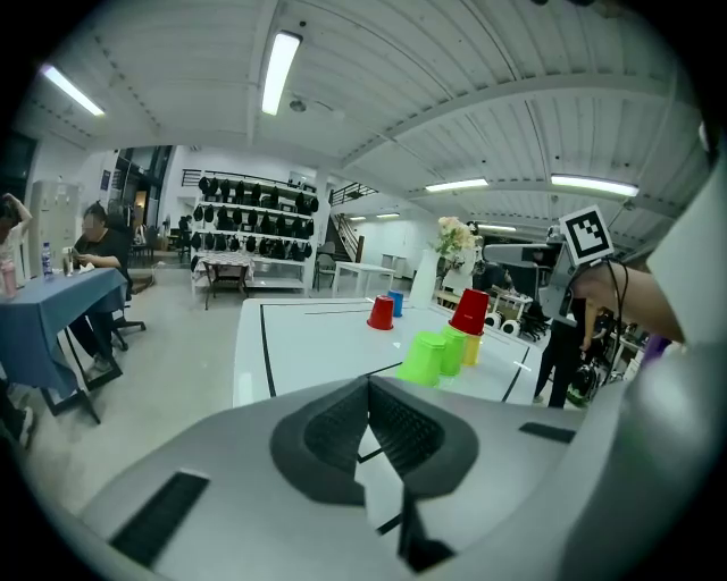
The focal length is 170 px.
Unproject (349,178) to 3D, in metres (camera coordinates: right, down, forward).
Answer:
(-0.325, -2.566, 3.451)

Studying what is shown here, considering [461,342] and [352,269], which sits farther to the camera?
[352,269]

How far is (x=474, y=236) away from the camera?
557mm

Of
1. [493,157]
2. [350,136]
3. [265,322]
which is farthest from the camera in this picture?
[350,136]

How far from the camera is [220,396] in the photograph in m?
0.836

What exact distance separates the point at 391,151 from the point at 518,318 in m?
3.903

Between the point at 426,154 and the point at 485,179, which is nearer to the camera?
the point at 485,179

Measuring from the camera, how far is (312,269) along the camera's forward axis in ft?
11.413

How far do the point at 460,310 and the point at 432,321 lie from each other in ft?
0.852

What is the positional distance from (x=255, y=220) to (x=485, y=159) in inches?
150.52

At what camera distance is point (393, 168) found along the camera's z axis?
3.180 meters

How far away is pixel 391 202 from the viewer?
4.881 meters

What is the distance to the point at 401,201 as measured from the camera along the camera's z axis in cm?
470.4

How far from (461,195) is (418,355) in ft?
15.819

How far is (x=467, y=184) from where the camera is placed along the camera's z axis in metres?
2.318

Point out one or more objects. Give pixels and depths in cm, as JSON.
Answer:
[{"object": "yellow cup", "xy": [471, 348], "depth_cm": 30.2}]

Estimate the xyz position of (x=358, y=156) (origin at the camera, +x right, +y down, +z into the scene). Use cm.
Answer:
(-9.8, -252.2, 267.9)

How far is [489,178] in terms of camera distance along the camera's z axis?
2467mm
